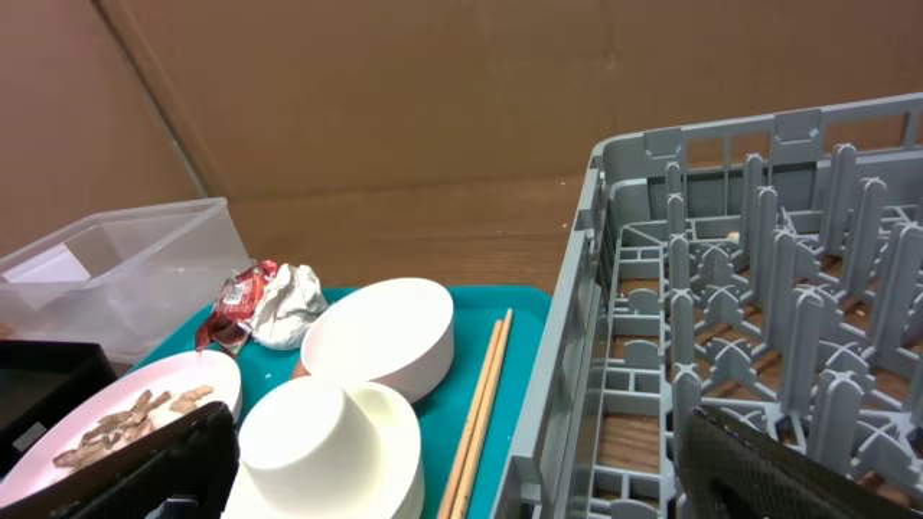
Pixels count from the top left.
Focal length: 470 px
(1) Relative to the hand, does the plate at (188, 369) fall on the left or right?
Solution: left
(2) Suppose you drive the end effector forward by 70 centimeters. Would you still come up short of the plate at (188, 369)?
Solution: nope
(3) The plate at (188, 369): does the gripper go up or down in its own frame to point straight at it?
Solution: down
